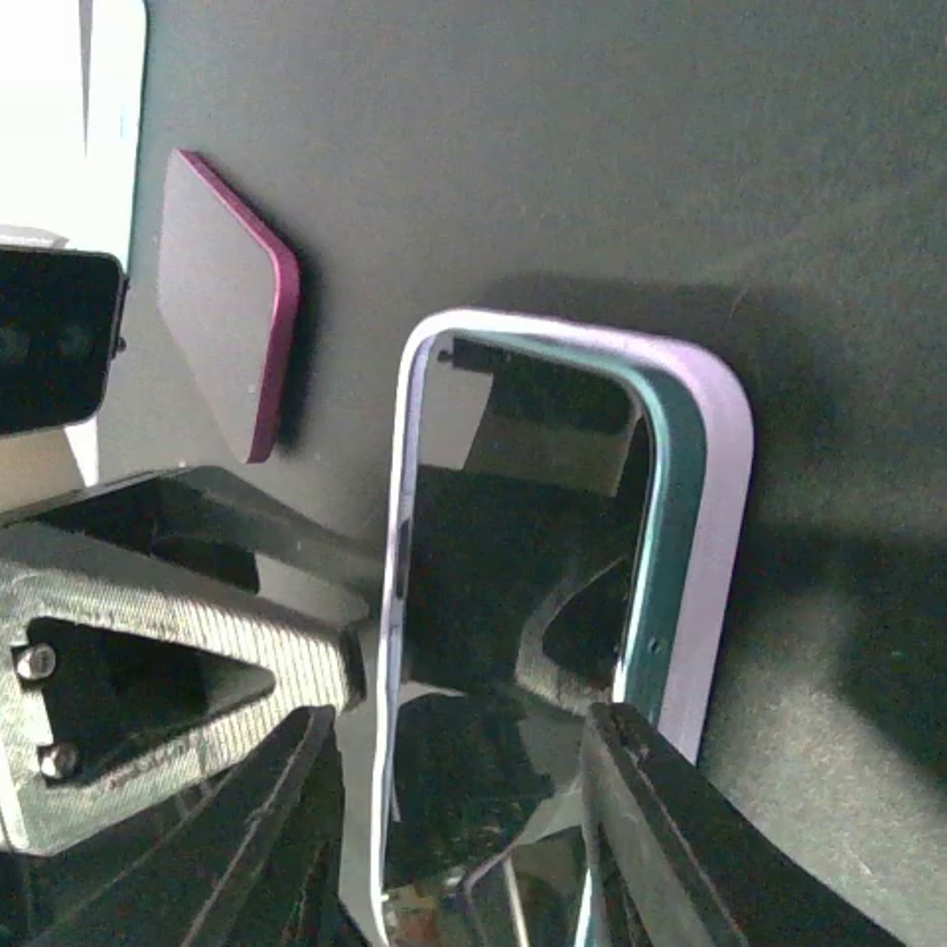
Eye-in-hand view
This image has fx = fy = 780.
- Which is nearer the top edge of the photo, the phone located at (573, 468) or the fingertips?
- the phone located at (573, 468)
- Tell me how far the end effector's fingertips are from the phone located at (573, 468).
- 44 millimetres
